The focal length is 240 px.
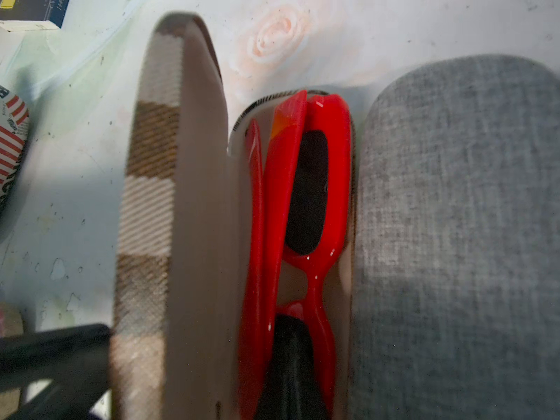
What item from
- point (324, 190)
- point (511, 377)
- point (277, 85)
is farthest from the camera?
point (277, 85)

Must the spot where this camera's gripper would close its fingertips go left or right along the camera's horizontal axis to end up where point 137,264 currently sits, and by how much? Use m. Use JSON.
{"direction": "left", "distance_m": 0.033}

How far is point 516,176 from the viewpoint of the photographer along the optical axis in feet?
0.213

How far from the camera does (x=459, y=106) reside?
2.96 inches

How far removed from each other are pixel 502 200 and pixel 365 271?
42mm

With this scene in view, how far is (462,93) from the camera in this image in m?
0.076

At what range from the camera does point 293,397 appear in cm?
6.6

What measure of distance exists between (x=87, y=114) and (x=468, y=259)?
0.287 metres

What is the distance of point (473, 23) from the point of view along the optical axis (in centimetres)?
10.8

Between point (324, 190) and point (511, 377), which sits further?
point (324, 190)

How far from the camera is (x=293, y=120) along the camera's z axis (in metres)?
0.094

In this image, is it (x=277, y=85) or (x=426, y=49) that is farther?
(x=277, y=85)

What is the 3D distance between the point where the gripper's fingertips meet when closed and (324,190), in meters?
0.062

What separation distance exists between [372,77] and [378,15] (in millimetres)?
33

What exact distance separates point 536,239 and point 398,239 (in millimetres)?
33

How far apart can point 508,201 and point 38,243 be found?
32.7cm

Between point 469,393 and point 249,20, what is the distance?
0.667ft

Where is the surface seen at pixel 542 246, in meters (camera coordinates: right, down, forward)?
(0.069, 0.009, 0.060)

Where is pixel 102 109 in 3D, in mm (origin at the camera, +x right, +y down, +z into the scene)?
(-154, -81, 210)

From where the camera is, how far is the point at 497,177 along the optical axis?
6.7 cm

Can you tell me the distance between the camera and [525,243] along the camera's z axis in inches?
2.41

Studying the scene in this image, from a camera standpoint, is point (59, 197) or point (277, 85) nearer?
point (277, 85)

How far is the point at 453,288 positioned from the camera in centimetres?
6.6

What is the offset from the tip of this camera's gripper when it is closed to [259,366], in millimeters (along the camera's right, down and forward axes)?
(-10, -6, -19)

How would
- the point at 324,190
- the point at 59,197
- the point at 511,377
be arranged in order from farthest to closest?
1. the point at 59,197
2. the point at 324,190
3. the point at 511,377

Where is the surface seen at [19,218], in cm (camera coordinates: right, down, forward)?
(-25.7, 0.8, 23.9)

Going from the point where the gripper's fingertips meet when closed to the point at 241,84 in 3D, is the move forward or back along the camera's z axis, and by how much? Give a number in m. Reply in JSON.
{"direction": "forward", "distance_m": 0.061}
